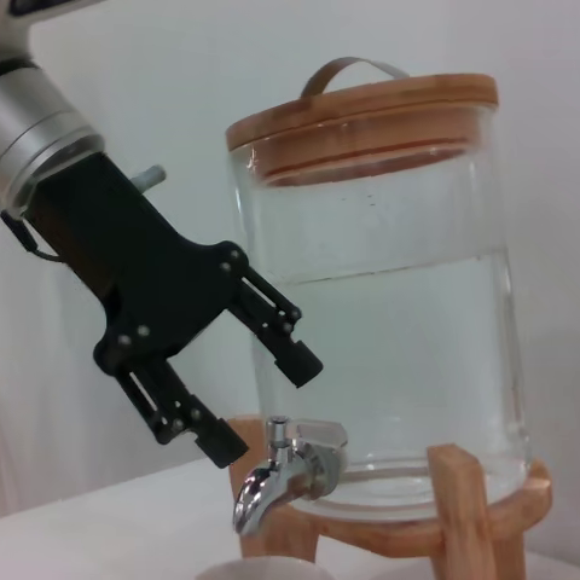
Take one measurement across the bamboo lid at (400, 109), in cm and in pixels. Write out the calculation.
Physical span ~ 14.5 cm
Edges: (228, 137), (496, 95)
Apparent span = sqrt((496 - 228)**2 + (137 - 95)**2) = 271 px
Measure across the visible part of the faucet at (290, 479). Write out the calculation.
Physical span ~ 4.1 cm
Edges: (258, 466), (327, 494)
Apparent span = sqrt((327 - 258)**2 + (494 - 466)**2) = 74 px
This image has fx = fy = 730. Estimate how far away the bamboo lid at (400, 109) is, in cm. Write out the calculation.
Depth = focal length * physical span / apparent span = 730 * 14.5 / 271 = 39.1 cm
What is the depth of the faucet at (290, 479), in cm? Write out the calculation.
Depth = focal length * physical span / apparent span = 730 * 4.1 / 74 = 40.4 cm
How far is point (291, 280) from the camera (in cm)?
39.6
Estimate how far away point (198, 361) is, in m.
0.979
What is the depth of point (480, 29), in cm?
52.9
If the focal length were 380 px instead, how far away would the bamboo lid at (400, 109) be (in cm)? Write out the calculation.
Depth = focal length * physical span / apparent span = 380 * 14.5 / 271 = 20.3 cm
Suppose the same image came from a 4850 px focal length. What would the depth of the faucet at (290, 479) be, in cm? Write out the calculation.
Depth = focal length * physical span / apparent span = 4850 * 4.1 / 74 = 268.7 cm
